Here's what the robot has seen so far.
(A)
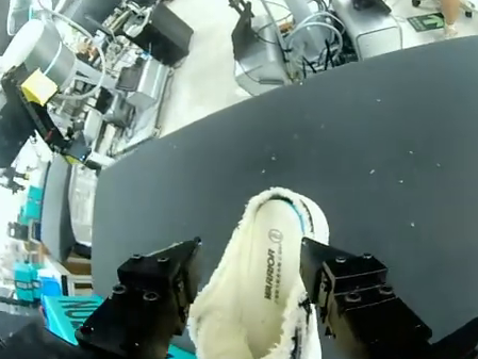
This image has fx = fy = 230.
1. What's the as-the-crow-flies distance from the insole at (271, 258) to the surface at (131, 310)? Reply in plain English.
A string stretched from the insole at (271, 258) to the surface at (131, 310) would measure 12.4cm.
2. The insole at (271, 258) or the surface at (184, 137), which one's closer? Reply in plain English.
Of the two, the surface at (184, 137) and the insole at (271, 258), the one nearest the camera is the insole at (271, 258).
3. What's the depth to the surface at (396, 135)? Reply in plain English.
Looking through the camera, the surface at (396, 135) is about 17.9cm away.
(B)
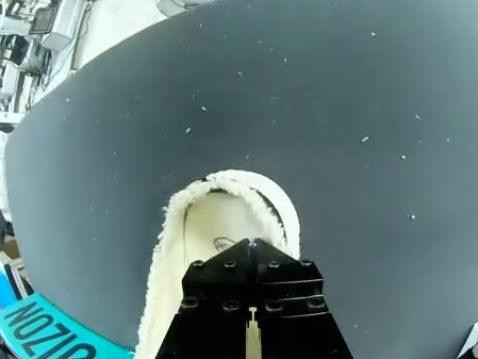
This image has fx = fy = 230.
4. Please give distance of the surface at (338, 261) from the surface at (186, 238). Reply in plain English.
From the surface at (338, 261) to the surface at (186, 238) it is 10.1cm.
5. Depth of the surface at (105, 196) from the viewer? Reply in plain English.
Measured from the camera, the surface at (105, 196) is 18.5cm away.
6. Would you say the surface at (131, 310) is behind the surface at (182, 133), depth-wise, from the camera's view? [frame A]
No
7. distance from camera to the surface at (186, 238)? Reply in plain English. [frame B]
The depth of the surface at (186, 238) is 11.1cm.
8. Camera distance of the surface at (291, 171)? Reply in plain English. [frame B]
The z-distance from the camera to the surface at (291, 171) is 14.0cm.
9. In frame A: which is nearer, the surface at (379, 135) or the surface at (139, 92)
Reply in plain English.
Comparing how far the surface at (379, 135) and the surface at (139, 92) are from the camera, the nearer is the surface at (379, 135).
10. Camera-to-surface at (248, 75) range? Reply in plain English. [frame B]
The depth at the surface at (248, 75) is 14.1cm.
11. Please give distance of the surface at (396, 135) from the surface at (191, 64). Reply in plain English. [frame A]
As the crow flies, the surface at (396, 135) to the surface at (191, 64) is 199.0cm.
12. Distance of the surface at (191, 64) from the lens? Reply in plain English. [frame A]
The camera sees the surface at (191, 64) at a depth of 180.4cm.
